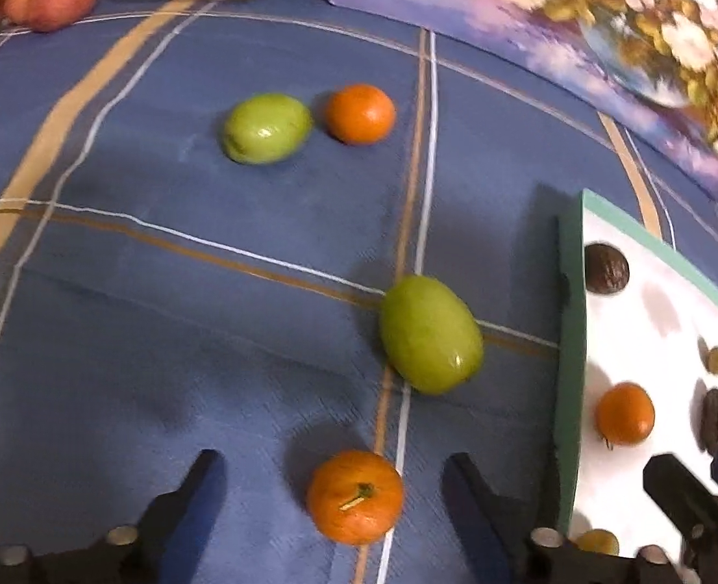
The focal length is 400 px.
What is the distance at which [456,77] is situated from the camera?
0.929ft

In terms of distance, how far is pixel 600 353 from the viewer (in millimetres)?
205

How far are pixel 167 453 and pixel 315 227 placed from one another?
0.407ft

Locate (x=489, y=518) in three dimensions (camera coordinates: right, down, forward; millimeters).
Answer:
(31, 50, 76)

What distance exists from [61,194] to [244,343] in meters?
0.138

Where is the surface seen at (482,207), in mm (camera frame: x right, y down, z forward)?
(73, -51, 226)

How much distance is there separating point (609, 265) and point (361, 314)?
0.485 ft

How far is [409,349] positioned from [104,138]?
207 millimetres

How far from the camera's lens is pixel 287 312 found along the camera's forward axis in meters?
0.172

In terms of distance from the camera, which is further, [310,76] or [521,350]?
[310,76]

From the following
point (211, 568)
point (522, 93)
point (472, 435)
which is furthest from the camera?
point (522, 93)

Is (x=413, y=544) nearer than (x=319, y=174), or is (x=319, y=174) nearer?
(x=413, y=544)

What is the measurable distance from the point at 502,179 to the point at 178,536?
0.826ft

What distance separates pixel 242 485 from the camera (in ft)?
0.452

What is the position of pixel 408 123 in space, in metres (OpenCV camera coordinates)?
(0.033, -0.109, 0.241)

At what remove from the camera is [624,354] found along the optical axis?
0.211 m

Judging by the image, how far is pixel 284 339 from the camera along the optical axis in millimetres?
167

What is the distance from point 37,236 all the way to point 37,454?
0.111 metres

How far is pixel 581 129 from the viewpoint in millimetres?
307

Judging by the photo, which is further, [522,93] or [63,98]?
[522,93]

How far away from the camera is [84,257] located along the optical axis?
15.9 cm

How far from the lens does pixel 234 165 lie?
0.198 meters

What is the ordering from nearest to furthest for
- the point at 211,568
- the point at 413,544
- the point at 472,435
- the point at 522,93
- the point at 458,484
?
the point at 458,484 < the point at 211,568 < the point at 413,544 < the point at 472,435 < the point at 522,93
